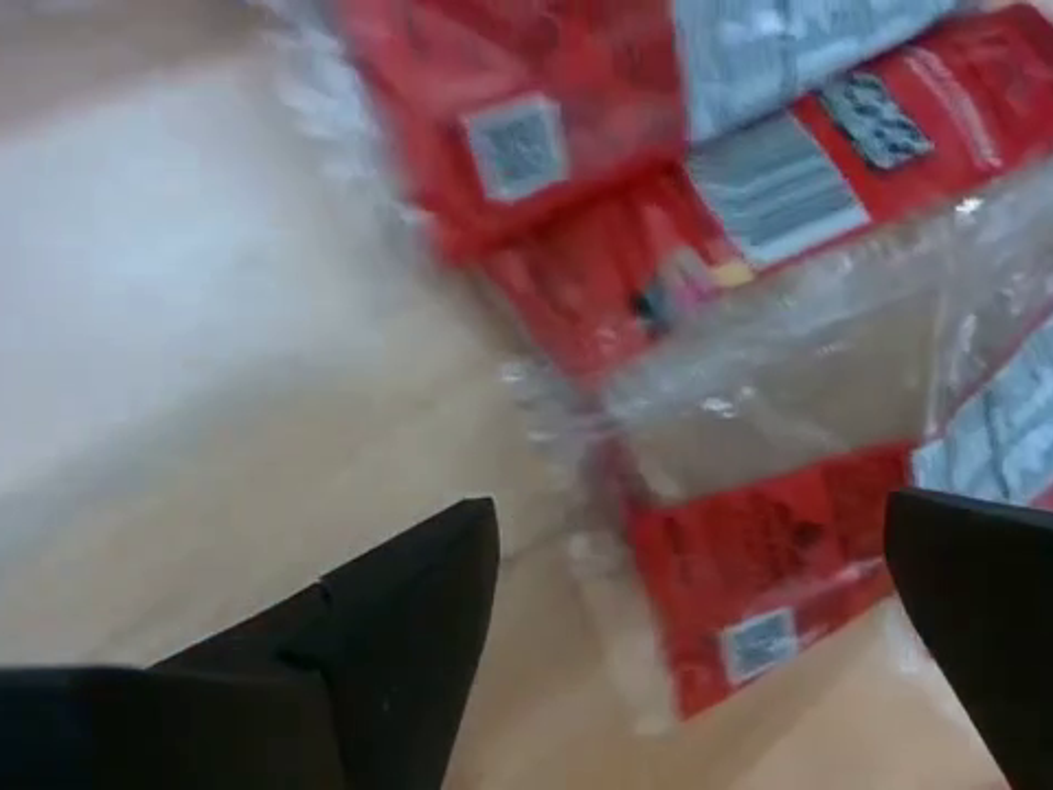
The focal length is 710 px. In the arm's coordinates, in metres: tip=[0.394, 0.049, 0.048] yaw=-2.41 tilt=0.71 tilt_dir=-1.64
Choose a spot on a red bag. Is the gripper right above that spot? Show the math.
Red bag: at (762, 558)
Going straight down, the gripper lands at: (646, 522)
Gap right in the picture ~ 0.019 m
Gap up in the picture ~ -0.006 m
Picture right, in the arm's axes = (cos(yaw), sin(yaw)) = (cos(-2.41), sin(-2.41)) = (-0.744, -0.668)
Picture up, in the arm's axes = (-sin(yaw), cos(yaw)) = (0.668, -0.744)
Move = gap right * picture right + gap up * picture up = 0.019 * (-0.744, -0.668) + (-0.006) * (0.668, -0.744) = (-0.018, -0.008) m
New position = tip + move = (0.394, 0.049) + (-0.018, -0.008) = (0.376, 0.041) m
Distance to move = sqrt((-0.018)**2 + (-0.008)**2) = 0.01970 m
Lined up (within 0.02 m)? 0.01970 < 0.02, so yes
